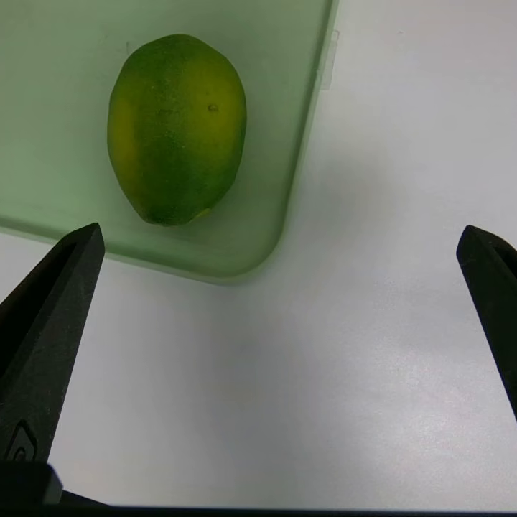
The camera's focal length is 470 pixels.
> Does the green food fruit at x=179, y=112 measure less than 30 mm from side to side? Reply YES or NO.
NO
